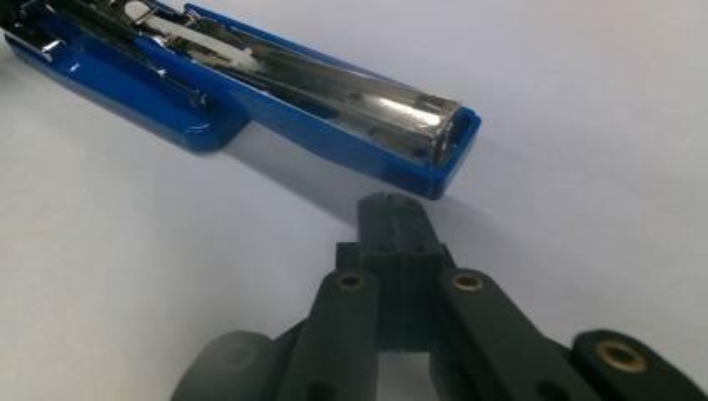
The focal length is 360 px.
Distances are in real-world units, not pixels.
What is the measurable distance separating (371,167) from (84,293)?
97 millimetres

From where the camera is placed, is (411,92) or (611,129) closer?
(411,92)

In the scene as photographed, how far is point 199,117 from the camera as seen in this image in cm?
13.0

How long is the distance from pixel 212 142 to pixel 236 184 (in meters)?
0.019

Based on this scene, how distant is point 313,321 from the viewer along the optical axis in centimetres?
5.9

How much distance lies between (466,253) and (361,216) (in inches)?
1.63

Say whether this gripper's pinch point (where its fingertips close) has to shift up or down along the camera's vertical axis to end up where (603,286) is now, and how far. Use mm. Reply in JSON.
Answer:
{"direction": "down", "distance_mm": 19}

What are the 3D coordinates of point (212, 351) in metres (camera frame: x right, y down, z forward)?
(-0.021, 0.023, 0.055)

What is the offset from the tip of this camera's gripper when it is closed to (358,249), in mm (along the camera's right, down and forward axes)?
(-8, 5, -31)

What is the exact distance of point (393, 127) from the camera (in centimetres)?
9.0

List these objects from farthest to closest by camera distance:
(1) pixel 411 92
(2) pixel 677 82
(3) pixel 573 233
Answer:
(2) pixel 677 82 → (3) pixel 573 233 → (1) pixel 411 92

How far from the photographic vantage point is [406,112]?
3.56 inches

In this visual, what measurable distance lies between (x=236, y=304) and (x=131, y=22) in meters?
0.107

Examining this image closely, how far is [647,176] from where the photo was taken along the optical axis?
0.123 meters

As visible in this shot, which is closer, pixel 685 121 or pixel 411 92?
pixel 411 92

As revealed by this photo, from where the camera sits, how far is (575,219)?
0.116 m

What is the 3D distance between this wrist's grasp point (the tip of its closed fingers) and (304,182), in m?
0.033

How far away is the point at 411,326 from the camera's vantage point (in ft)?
0.248

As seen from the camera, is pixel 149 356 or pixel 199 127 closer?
pixel 149 356

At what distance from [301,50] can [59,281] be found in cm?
10.5

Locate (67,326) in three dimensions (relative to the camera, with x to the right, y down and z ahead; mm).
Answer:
(-85, 38, 107)

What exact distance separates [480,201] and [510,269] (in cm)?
2.4

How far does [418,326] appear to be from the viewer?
7.6cm

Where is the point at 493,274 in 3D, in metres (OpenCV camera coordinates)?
(0.042, 0.022, 0.108)

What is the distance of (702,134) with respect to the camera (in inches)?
5.13

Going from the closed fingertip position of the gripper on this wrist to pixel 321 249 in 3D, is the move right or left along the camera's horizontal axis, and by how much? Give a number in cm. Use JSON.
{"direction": "left", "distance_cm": 1.9}

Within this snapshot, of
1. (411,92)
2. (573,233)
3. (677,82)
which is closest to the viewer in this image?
(411,92)
